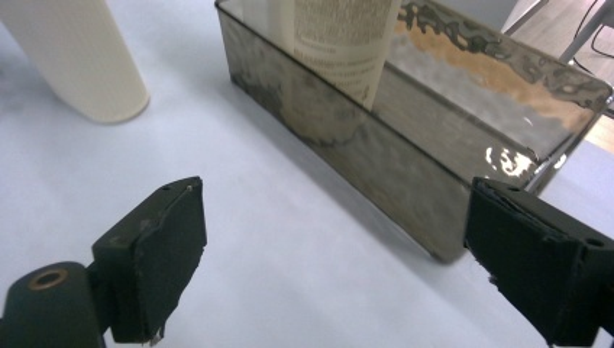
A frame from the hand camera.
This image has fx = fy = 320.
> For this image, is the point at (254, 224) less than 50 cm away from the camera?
yes
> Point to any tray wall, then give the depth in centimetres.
(377, 174), 20.9 cm
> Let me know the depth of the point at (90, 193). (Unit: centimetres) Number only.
23.2
